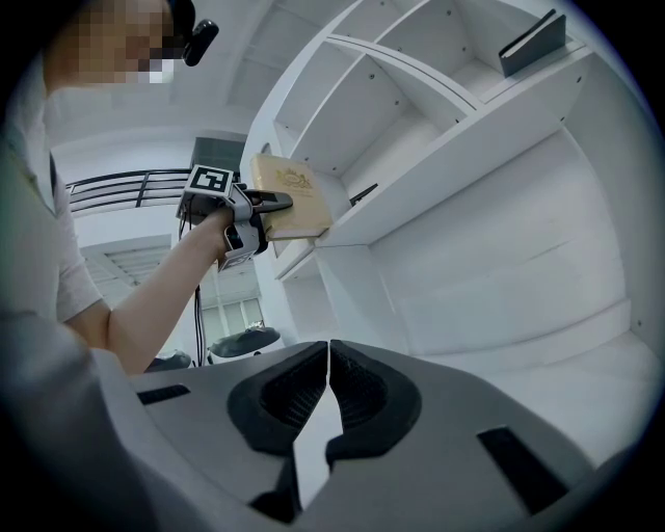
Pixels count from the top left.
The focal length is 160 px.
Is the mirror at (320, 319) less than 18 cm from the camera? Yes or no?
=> not found
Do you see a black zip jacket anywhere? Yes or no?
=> no
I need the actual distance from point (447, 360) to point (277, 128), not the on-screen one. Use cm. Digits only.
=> 102.8
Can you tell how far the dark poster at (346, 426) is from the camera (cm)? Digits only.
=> not visible
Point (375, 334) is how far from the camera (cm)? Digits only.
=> 40.1
